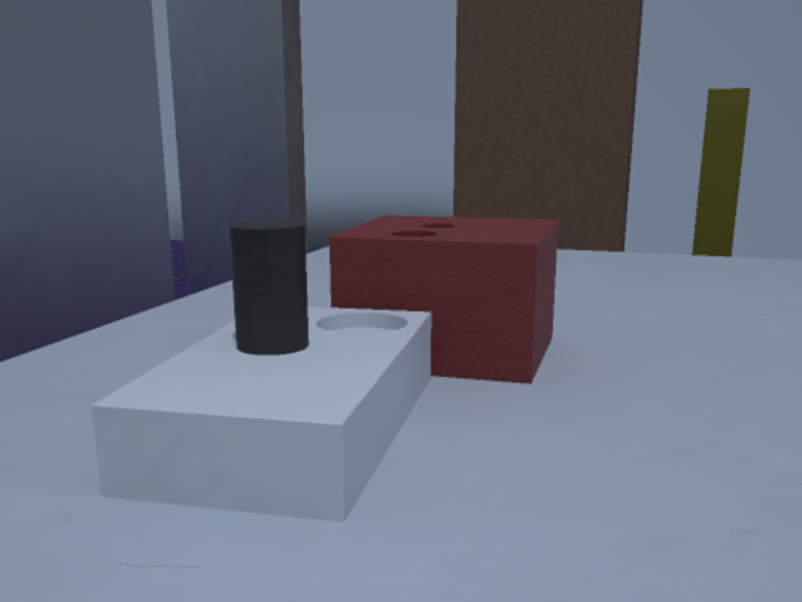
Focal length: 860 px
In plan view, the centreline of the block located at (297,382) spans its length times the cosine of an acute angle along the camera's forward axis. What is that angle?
12 deg.
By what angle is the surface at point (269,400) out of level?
0 deg.
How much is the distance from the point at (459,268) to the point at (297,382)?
153 millimetres.
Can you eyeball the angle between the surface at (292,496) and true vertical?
0 deg.
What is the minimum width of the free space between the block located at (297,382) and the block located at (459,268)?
5 millimetres.
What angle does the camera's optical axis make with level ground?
12 deg.
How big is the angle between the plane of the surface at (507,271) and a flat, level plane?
90 deg.
